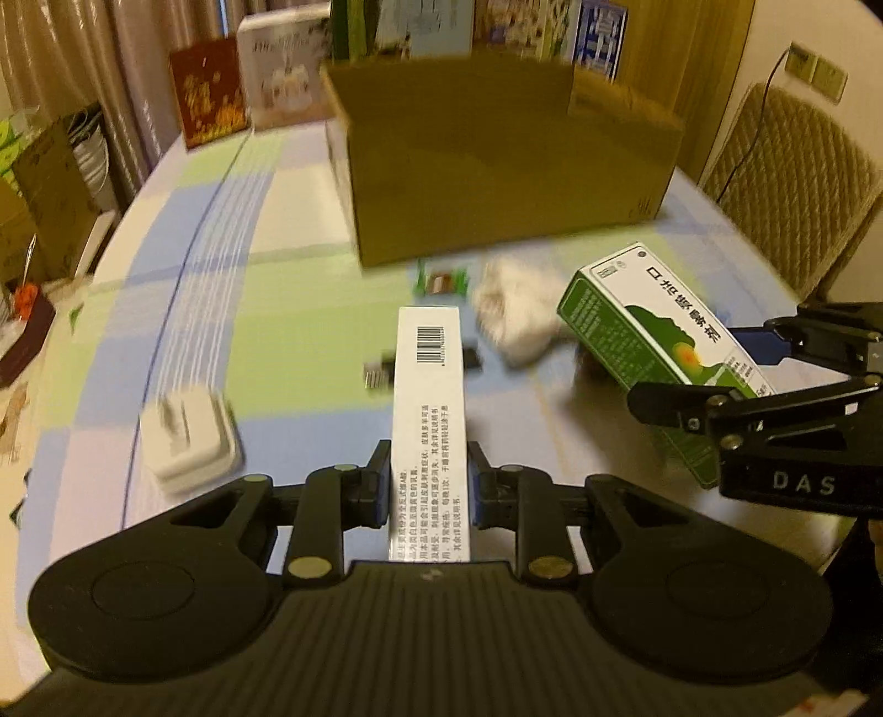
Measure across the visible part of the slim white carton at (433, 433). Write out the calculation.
Physical size ~ 2.5 cm
Opposite edges: (392, 433), (466, 434)
Apparent size = sqrt((466 - 392)**2 + (434 - 433)**2) = 74 px
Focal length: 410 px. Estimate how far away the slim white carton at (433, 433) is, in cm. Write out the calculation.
Depth = focal length * physical size / apparent size = 410 * 2.5 / 74 = 13.9 cm
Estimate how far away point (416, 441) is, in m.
0.14
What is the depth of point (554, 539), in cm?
6.9
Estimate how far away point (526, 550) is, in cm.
6.6
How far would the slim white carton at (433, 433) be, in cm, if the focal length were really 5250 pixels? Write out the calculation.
Depth = focal length * physical size / apparent size = 5250 * 2.5 / 74 = 177.4 cm
